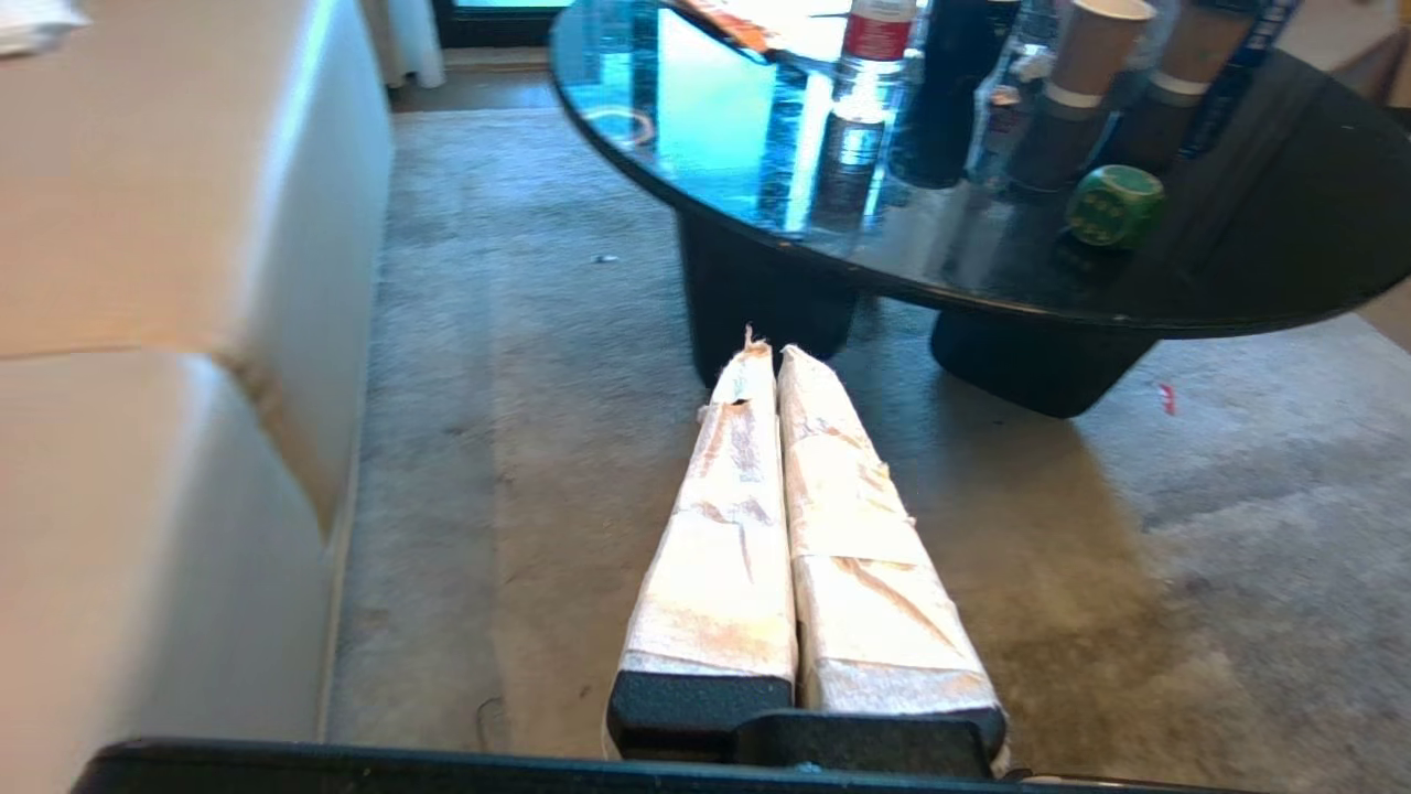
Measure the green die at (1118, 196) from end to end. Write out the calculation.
Physical size ≈ 7.0 cm
Endpoints: (1093, 247), (1133, 167)
Size in pixels = √((1133 - 1093)² + (247 - 167)²) = 89 px
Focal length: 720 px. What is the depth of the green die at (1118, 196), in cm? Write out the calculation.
Distance from the camera = focal length · physical size / size in pixels = 720 · 7.0 / 89 = 56.6 cm
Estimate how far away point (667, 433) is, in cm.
100.0
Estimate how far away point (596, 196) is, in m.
1.391
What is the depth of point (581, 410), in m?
1.017
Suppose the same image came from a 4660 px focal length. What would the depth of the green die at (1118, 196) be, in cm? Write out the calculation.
Distance from the camera = focal length · physical size / size in pixels = 4660 · 7.0 / 89 = 366.5 cm
